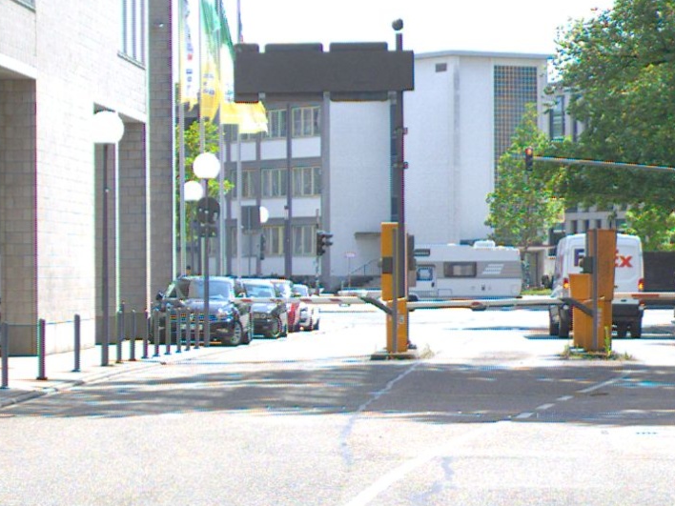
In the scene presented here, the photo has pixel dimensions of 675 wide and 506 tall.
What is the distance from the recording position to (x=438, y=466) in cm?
2464

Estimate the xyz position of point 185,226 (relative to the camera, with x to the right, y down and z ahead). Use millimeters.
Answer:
(-3628, -625, 78375)

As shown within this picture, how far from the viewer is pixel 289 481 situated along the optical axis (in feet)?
74.8

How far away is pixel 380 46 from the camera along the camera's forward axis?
57728 millimetres

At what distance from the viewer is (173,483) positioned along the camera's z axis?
22.8m

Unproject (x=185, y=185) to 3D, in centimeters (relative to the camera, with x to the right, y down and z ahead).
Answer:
(-363, -160, 7840)

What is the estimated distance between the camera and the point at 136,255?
222ft

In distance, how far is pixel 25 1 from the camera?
52465 millimetres

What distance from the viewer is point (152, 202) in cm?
7303

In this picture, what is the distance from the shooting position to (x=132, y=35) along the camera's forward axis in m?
65.2

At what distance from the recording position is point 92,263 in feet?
196

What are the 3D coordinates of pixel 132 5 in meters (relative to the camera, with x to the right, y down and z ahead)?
(-4.08, -4.91, 65.67)
